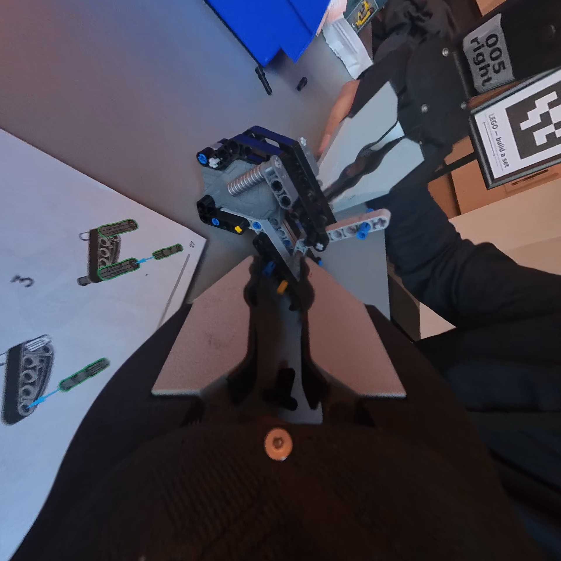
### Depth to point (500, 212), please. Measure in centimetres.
It's about 232.7 centimetres away.

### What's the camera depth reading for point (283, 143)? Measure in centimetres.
About 11.9 centimetres from the camera.

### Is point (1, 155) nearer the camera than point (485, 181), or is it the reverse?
Point (1, 155), by the look of it.

